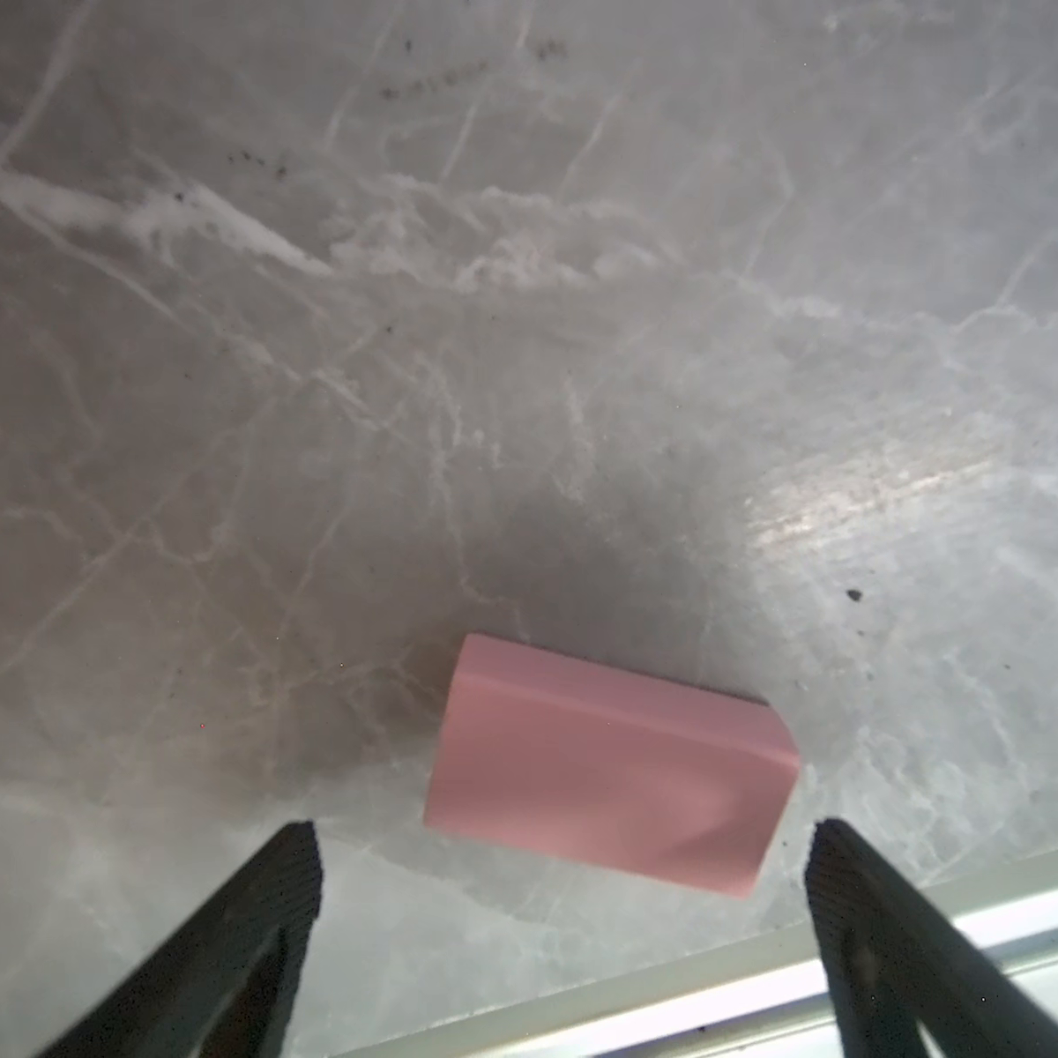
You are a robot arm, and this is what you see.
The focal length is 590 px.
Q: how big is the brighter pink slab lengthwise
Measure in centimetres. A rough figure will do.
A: 6
